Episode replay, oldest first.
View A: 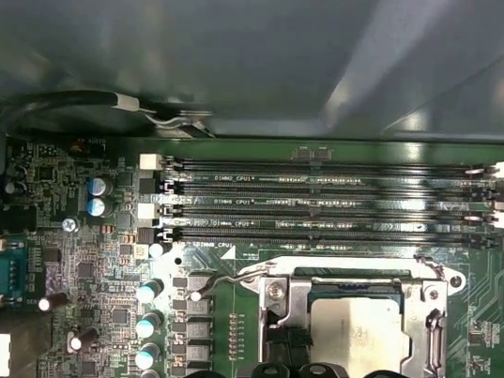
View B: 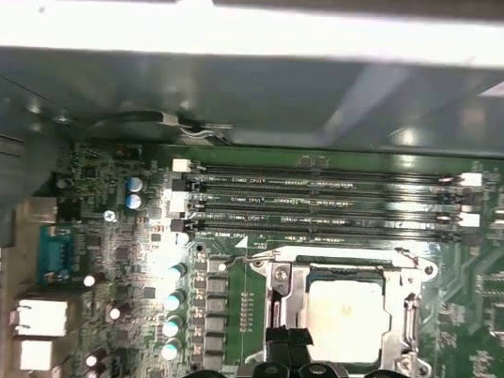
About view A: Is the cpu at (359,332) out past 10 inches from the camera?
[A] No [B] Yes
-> [A] No
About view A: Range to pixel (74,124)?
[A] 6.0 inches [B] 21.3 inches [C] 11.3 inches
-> [A] 6.0 inches
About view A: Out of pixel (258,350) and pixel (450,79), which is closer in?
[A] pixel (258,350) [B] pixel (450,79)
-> [B] pixel (450,79)
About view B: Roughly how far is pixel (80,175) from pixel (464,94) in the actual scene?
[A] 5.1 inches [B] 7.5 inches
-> [B] 7.5 inches
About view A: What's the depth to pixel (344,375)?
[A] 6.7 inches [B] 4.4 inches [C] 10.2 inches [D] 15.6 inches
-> [B] 4.4 inches
